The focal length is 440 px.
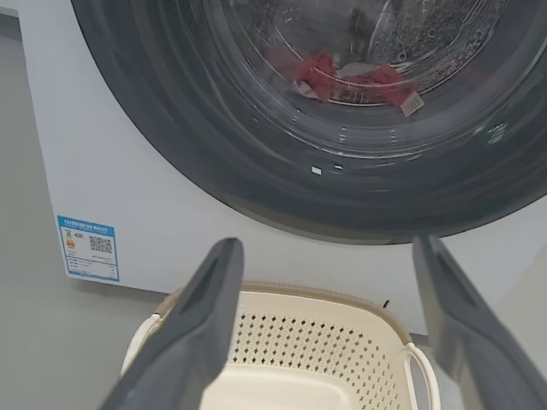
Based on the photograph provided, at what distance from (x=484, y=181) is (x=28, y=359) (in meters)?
0.514

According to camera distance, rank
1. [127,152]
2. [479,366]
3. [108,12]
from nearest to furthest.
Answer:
[479,366] → [108,12] → [127,152]

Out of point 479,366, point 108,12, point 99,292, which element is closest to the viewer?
point 479,366

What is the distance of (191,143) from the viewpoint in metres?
0.388

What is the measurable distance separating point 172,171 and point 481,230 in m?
0.335

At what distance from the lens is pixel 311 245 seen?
19.96 inches

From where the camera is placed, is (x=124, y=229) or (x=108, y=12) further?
(x=124, y=229)

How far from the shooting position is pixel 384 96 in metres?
0.442

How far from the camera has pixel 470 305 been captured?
0.074 metres

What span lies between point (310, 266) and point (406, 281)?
117mm

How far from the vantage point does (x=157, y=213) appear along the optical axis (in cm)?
49.7

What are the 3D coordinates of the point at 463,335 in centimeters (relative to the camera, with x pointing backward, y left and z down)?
(-7.1, -3.1, 2.1)

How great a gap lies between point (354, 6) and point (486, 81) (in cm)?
14.1

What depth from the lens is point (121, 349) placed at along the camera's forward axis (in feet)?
1.793

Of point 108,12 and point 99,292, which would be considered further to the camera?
point 99,292

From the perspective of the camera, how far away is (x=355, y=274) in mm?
531

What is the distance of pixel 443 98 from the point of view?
412 mm

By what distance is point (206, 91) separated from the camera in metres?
0.370

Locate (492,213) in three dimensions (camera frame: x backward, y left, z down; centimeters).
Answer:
(-39.3, -20.2, 1.0)

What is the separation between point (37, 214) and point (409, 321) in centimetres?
54.4

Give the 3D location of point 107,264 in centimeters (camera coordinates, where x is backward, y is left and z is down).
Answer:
(-56.4, 20.2, 7.2)

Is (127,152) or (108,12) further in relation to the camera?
(127,152)

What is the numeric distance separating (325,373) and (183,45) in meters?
0.400
